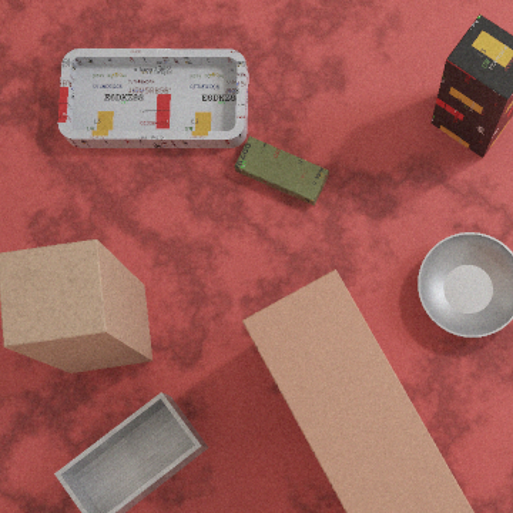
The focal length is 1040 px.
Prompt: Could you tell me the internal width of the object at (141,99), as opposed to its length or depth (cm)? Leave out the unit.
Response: 6.2

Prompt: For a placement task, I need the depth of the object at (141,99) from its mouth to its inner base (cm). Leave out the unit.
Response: 1.5

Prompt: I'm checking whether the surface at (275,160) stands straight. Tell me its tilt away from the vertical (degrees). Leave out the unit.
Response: 90

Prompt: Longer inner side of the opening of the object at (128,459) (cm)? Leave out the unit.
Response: 8.7

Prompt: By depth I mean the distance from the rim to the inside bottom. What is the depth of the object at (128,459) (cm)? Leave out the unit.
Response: 3.9

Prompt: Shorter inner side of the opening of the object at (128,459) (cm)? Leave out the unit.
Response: 4.2

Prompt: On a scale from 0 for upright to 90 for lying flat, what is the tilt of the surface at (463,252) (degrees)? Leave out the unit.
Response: 59

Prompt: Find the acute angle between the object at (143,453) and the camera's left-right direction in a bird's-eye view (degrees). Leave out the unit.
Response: 37

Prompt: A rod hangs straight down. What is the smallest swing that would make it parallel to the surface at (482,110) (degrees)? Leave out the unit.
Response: 0

